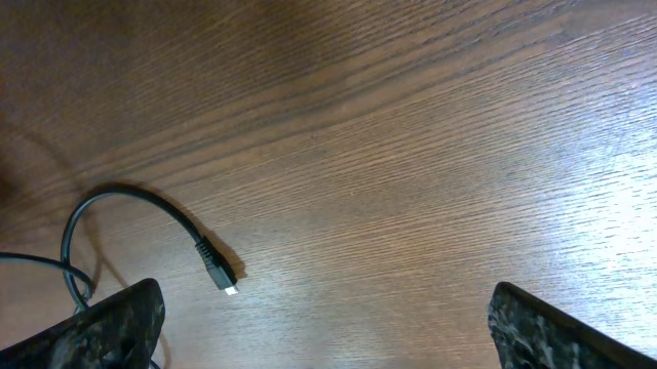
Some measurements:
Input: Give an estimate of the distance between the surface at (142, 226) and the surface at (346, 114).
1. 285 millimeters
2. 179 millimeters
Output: 2
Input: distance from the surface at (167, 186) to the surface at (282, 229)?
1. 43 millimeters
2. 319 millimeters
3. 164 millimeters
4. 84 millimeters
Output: 4
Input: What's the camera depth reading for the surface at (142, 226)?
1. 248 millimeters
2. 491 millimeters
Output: 1
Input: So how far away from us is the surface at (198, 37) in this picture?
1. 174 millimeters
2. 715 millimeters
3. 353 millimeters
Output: 1
